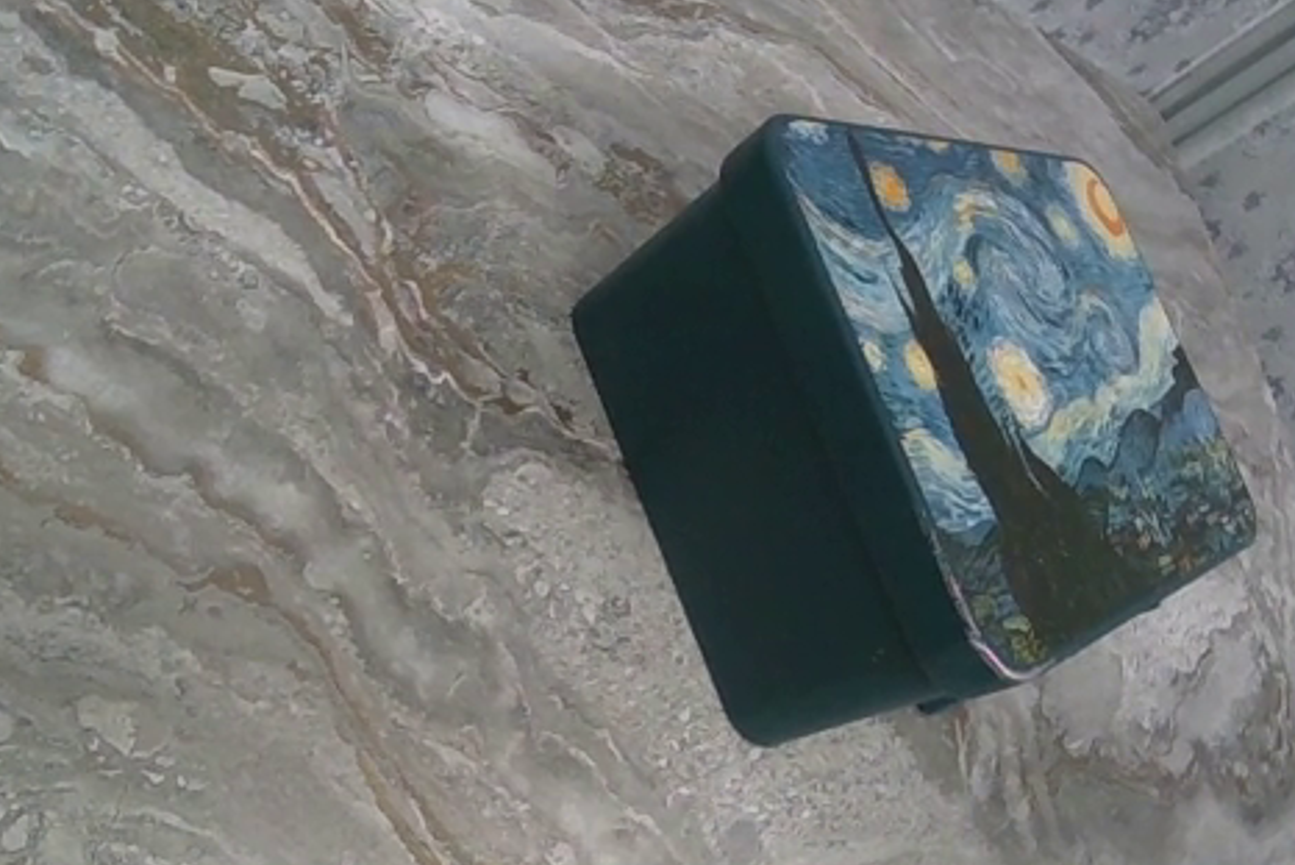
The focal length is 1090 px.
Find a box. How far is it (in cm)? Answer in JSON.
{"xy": [943, 413], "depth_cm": 23.0}
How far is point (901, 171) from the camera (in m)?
0.26
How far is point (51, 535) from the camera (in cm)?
18.0
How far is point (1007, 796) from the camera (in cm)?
32.6
